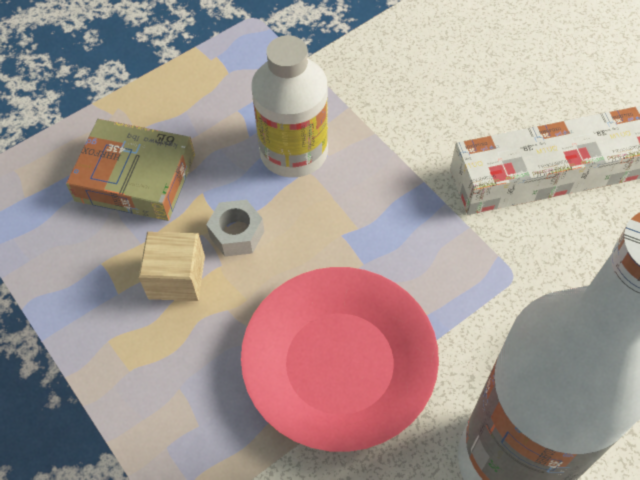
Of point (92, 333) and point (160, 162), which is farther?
point (160, 162)

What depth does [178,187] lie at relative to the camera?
2.212 feet

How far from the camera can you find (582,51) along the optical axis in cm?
75.5

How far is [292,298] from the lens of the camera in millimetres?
615

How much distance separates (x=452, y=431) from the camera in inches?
22.76

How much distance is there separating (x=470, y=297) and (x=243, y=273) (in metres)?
0.177

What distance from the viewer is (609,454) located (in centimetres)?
56.8

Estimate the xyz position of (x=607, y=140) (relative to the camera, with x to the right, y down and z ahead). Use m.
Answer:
(0.230, -0.080, 0.656)

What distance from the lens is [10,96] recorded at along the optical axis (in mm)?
1831

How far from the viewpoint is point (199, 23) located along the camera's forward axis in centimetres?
193.6

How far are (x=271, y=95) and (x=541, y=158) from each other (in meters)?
0.219

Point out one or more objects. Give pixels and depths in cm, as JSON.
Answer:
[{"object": "bottle", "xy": [290, 109], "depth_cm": 61.5}, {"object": "nut", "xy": [232, 215], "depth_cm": 65.9}]

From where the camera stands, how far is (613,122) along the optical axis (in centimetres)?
66.5

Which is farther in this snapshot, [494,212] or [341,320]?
[494,212]

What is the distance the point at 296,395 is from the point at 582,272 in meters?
0.244

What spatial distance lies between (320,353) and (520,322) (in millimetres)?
223

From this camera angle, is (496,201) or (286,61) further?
(496,201)

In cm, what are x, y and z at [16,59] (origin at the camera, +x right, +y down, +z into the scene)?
(-69.9, -41.6, 188.7)
